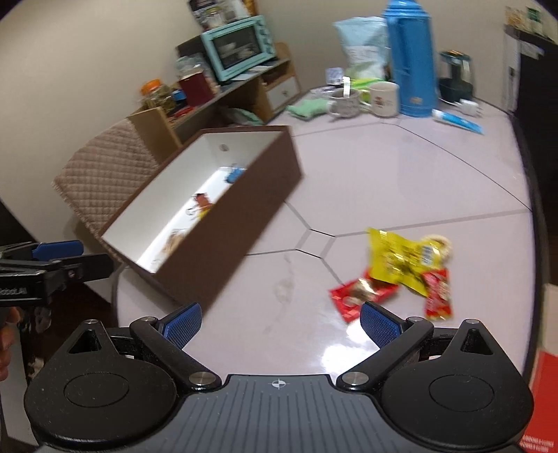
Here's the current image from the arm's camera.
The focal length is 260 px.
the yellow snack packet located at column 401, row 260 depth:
309 mm.
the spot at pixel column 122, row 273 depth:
502 mm.
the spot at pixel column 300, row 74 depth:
1343 mm.
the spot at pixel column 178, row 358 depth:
63 mm.
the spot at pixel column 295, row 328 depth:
327 mm.
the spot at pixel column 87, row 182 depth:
810 mm.
